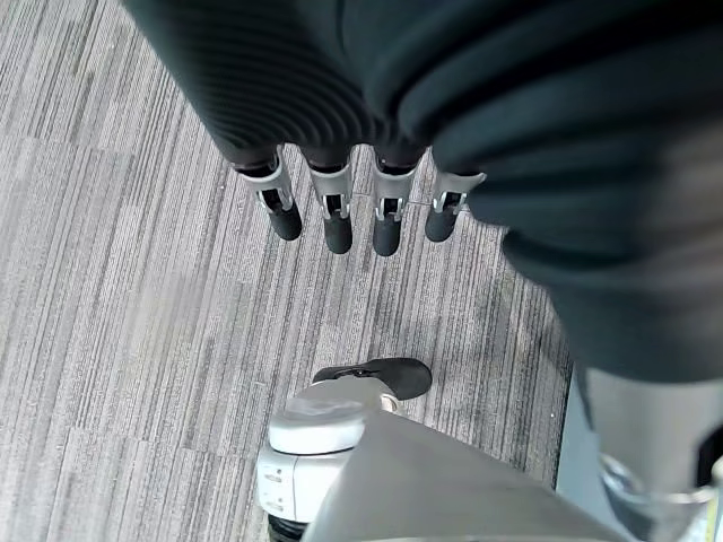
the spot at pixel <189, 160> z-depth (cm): 59.4
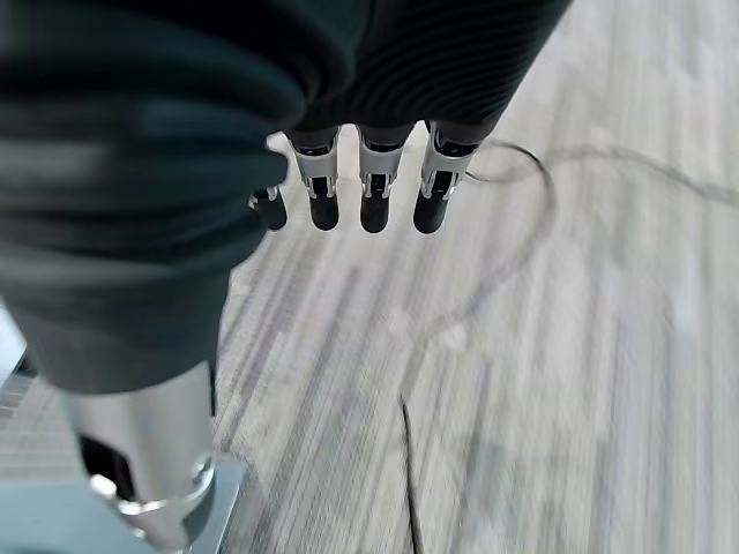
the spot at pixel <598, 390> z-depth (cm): 56.7
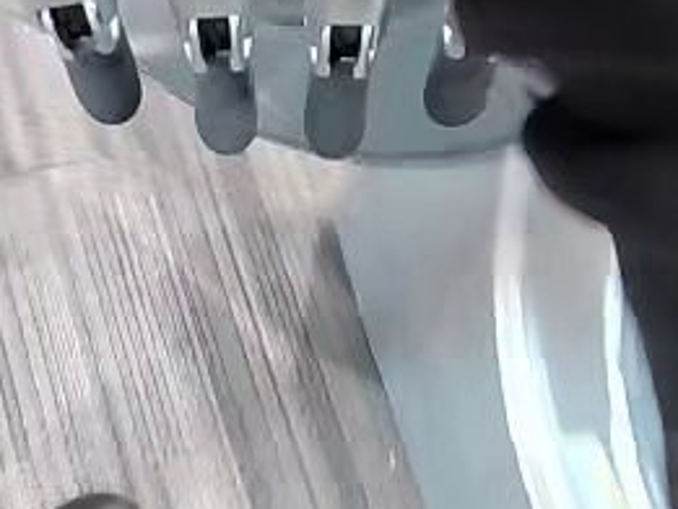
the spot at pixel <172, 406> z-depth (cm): 57.8
